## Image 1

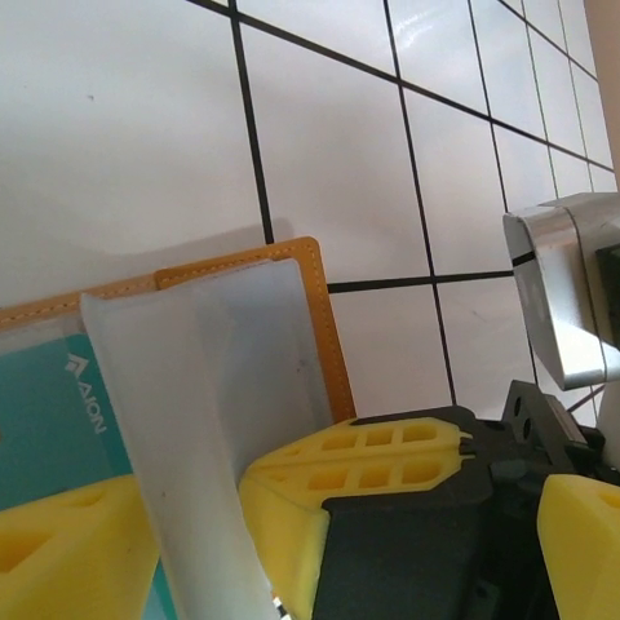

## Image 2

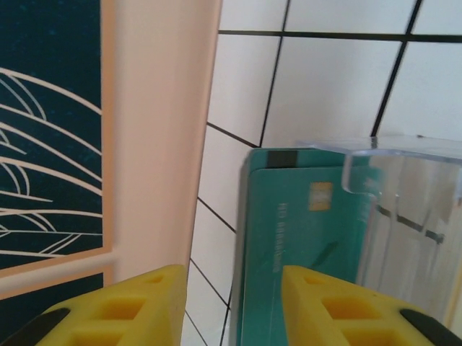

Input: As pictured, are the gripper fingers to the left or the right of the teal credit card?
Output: left
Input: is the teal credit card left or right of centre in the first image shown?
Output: left
